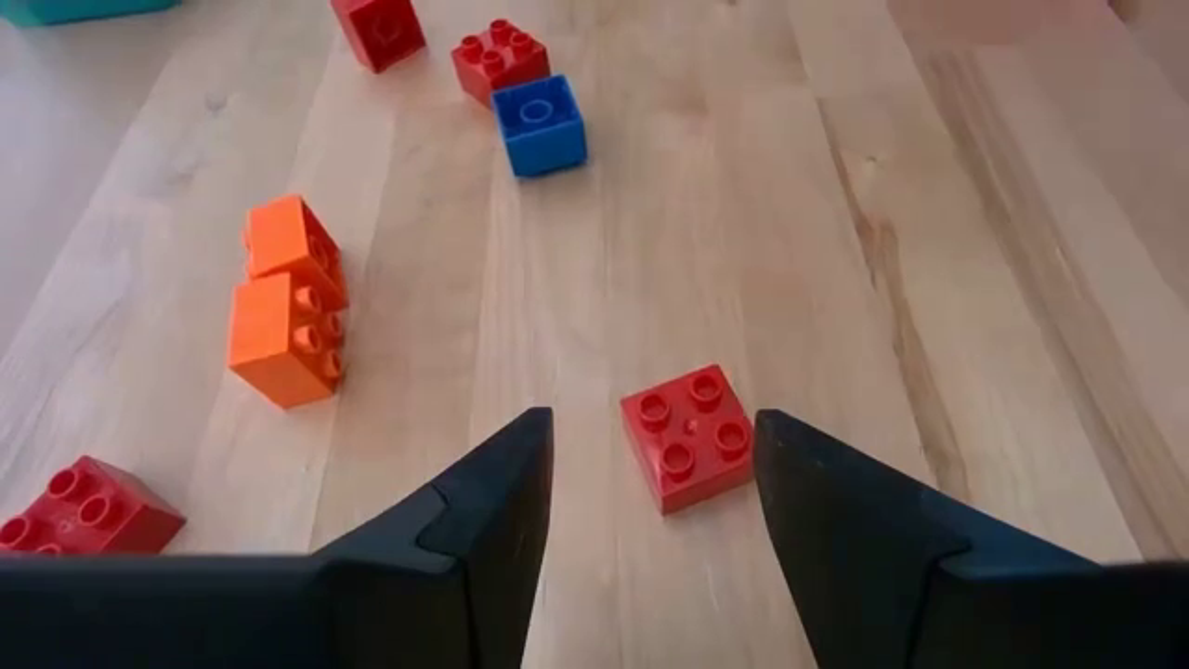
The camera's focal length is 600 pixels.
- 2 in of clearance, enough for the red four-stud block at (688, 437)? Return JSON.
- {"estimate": true}
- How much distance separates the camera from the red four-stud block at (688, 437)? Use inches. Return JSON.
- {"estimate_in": 6.6}
